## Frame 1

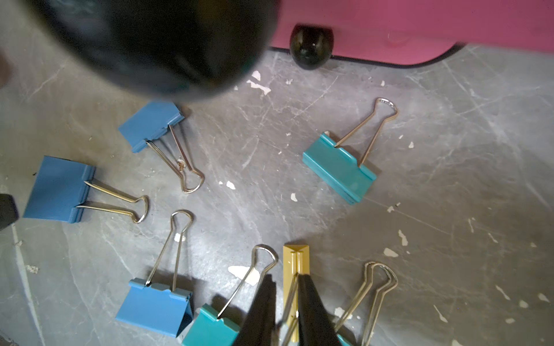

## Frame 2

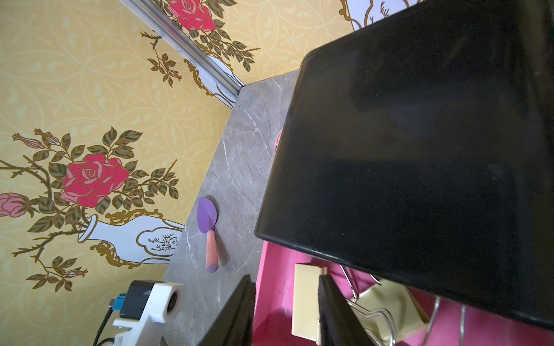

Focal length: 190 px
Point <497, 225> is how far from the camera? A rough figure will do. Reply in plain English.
Looks like 9 centimetres.
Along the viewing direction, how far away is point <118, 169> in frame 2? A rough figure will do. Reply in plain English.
That's 51 centimetres.
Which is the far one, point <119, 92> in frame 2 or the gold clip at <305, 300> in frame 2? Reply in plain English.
Point <119, 92> in frame 2 is further.
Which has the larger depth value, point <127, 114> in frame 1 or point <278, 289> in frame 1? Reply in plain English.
Probably point <127, 114> in frame 1.
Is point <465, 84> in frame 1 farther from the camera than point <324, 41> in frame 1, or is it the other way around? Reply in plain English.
Looks like point <465, 84> in frame 1.
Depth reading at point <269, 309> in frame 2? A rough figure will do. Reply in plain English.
It's 19 centimetres away.
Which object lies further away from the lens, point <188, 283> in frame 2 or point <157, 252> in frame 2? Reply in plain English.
Point <157, 252> in frame 2 is the farther one.
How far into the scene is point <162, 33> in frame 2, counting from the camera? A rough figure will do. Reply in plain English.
It's 55 centimetres away.
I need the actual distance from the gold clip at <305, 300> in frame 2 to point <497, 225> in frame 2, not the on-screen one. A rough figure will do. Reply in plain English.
The distance is about 13 centimetres.
